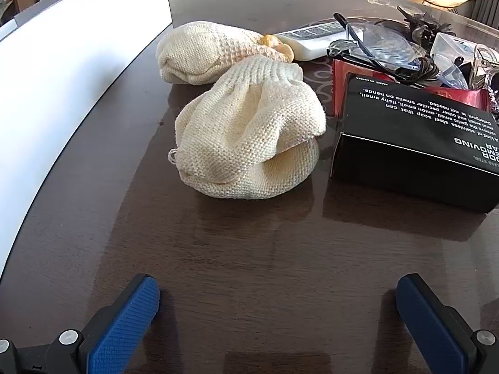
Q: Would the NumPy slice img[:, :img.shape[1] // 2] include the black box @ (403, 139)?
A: no
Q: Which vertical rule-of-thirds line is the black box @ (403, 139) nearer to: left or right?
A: right
